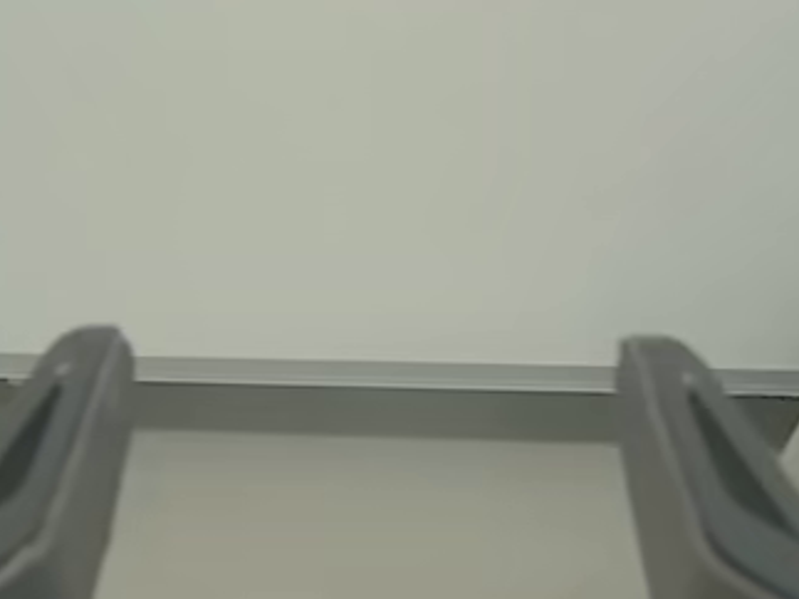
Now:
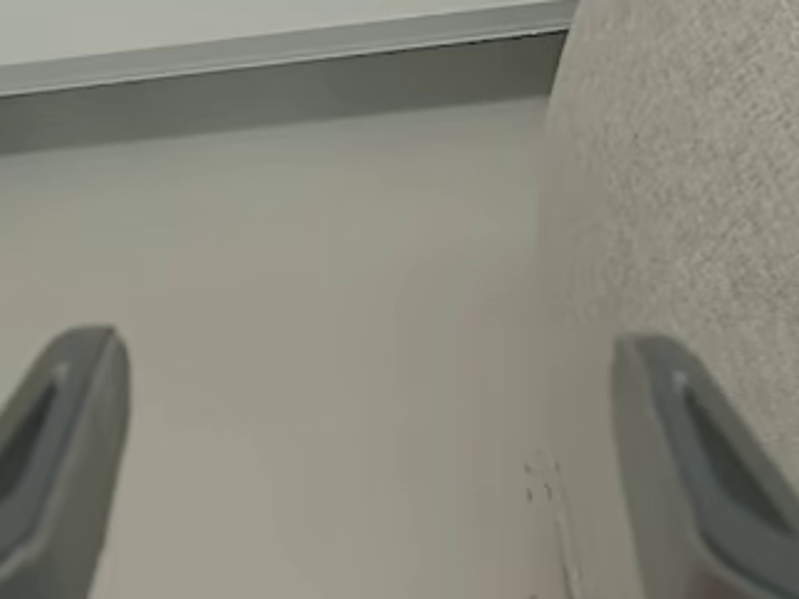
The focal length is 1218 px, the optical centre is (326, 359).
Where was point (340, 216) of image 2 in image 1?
[515, 534]
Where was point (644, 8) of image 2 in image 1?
out of view
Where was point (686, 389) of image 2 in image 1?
on the gripper
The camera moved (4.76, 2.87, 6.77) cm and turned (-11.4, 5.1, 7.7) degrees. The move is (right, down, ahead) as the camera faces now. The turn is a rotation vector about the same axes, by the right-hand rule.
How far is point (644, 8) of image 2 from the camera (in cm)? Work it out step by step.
In image 1: out of view, so can't triangulate
Depth ~ 29.9 cm
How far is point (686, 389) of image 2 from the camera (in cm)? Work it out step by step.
In image 1: it moves with the camera, so can't triangulate
Depth ~ 9.8 cm
